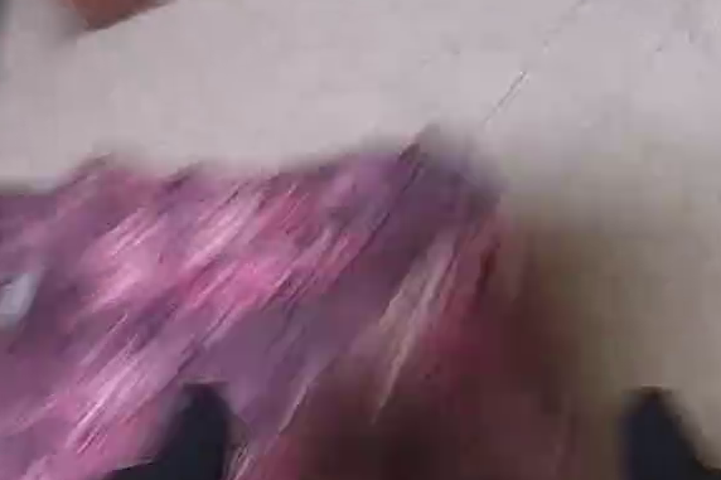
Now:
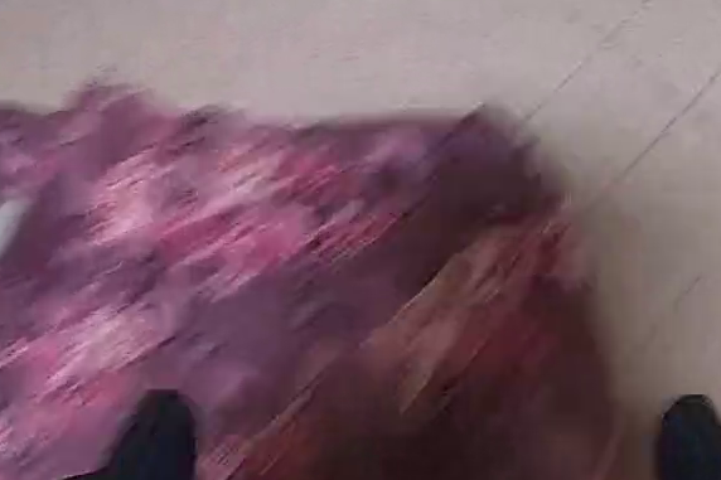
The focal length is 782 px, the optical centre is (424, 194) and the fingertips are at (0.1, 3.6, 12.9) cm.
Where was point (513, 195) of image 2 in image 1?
[461, 212]
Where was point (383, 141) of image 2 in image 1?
[342, 177]
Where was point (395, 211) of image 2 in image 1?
[358, 240]
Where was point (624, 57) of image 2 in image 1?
[554, 69]
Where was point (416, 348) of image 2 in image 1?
[385, 361]
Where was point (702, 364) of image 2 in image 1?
[652, 356]
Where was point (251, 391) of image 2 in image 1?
[257, 406]
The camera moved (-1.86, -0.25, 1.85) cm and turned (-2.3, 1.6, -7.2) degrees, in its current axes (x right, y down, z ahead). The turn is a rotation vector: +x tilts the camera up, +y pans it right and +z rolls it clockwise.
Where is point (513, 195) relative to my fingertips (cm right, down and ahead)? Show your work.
Match in image 1: (461, 212)
Lens distortion: small
Without the rotation = (461, 212) rotated by (2.3, -1.6, 7.2) degrees = (439, 184)
Disparity in x = 439 - 513 = -74 px
Pixels from centre = 439 - 424 = 15 px
Depth = (focal length · move right - pixels from centre · move ahead) / disparity = (782 · (-1.86) - 15 · 1.85) / (-74) = (-1454.52 - 27.75) / (-74) = -1482.27 / (-74) = 20.0 cm
Right of the camera = (x - centre x) · depth / focal length = (513 - 424) · 20.0 / 782 = 2.3 cm
Down from the camera = (y - centre y) · depth / focal length = (195 - 194) · 20.0 / 782 = 0.0 cm
From the fingertips = (right, down, depth) - fingertips = (2.3, 0.0, 20.0) - (0.1, 3.6, 12.9) = (2.2, -3.6, 7.1) cm
Would the fingertips close on that exact spot? no
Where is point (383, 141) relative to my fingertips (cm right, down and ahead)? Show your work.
Match in image 1: (342, 177)
Lens distortion: small
Without the rotation = (342, 177) rotated by (2.3, -1.6, 7.2) degrees = (324, 134)
Disparity in x = 324 - 383 = -59 px
Pixels from centre = 324 - 424 = -100 px
Depth = (focal length · move right - pixels from centre · move ahead) / disparity = (782 · (-1.86) - (-100) · 1.85) / (-59) = (-1454.52 - (-185)) / (-59) = -1269.52 / (-59) = 21.5 cm
Right of the camera = (x - centre x) · depth / focal length = (383 - 424) · 21.5 / 782 = -1.1 cm
Down from the camera = (y - centre y) · depth / focal length = (141 - 194) · 21.5 / 782 = -1.5 cm
From the fingertips = (right, down, depth) - fingertips = (-1.1, -1.5, 21.5) - (0.1, 3.6, 12.9) = (-1.2, -5.1, 8.6) cm
Would the fingertips close on that exact spot? no
